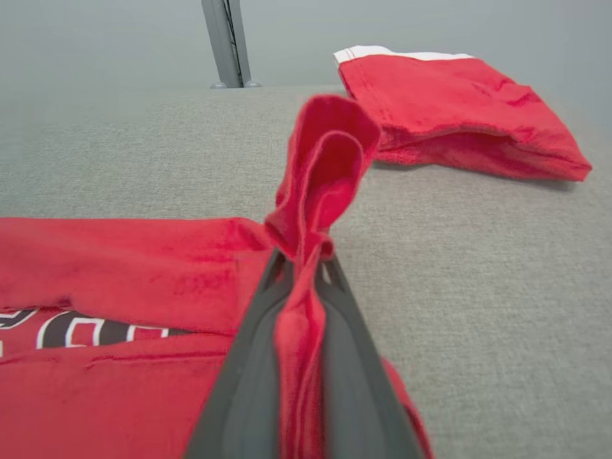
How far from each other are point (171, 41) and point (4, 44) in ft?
1.124

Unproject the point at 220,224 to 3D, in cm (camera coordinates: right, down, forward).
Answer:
(-5.1, -0.4, 18.4)

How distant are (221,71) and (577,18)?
652 mm

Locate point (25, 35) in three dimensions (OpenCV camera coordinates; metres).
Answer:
(-0.540, -0.373, 0.561)

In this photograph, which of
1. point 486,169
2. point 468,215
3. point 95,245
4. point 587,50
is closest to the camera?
point 95,245

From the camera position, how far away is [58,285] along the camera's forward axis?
158 mm

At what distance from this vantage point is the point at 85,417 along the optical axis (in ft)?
0.404

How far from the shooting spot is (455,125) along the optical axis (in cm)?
20.4

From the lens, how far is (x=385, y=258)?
0.595 feet

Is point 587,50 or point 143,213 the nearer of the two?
point 143,213

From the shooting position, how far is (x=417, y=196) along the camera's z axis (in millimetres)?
214

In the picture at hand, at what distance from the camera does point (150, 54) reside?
23.17 inches

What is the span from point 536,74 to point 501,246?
602 millimetres

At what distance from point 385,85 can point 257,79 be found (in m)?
0.444

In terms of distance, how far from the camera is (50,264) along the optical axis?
16.3 centimetres

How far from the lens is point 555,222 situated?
197mm

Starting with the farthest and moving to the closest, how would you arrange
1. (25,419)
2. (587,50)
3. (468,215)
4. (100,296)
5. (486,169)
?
1. (587,50)
2. (486,169)
3. (468,215)
4. (100,296)
5. (25,419)

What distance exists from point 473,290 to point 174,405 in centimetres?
15.5

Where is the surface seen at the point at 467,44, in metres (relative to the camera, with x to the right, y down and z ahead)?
(0.297, -0.341, 0.557)

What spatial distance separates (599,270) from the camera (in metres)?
0.173

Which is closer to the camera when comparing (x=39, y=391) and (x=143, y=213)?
(x=39, y=391)

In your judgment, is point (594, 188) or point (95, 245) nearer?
point (95, 245)

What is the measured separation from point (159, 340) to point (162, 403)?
0.090 ft
